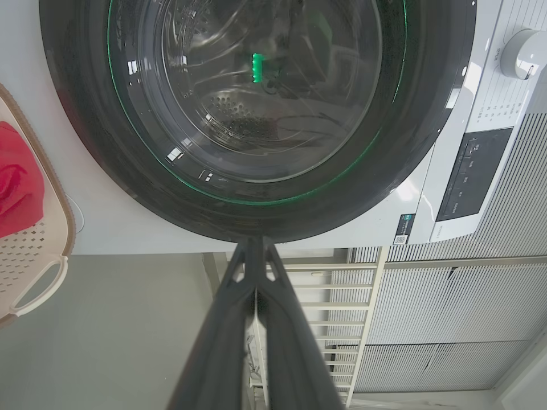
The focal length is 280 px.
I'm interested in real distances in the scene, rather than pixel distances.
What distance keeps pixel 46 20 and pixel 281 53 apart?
0.907 feet

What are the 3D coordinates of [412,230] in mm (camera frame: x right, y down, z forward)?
(249, 46, 503)

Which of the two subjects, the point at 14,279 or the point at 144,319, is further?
the point at 144,319

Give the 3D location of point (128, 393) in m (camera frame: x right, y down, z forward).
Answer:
(-0.448, 0.587, 0.795)

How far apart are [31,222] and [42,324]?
304 millimetres

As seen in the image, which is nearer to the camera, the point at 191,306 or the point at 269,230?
the point at 269,230

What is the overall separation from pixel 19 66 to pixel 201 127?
25.7 centimetres

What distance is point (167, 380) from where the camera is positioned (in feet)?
3.473

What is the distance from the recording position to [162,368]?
1.031 m

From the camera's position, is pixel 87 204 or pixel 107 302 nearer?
pixel 87 204

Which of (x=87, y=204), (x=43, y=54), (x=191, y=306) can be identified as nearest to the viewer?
(x=43, y=54)

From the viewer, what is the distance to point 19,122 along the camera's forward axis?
0.364 metres

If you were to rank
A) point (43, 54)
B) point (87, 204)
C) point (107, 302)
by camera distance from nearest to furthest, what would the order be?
point (43, 54) → point (87, 204) → point (107, 302)

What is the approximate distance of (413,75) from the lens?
0.339 meters

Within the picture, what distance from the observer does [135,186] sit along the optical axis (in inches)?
15.46

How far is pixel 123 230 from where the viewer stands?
499mm

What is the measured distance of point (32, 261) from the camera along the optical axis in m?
0.400

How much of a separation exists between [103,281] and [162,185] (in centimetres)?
51.4

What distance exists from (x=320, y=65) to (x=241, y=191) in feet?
0.656

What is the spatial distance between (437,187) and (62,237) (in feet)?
2.041

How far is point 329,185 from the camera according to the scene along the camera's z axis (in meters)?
0.414

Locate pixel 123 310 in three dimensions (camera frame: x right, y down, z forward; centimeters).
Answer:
(-46.3, 32.8, 81.8)

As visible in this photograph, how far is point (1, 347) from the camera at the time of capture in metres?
0.433
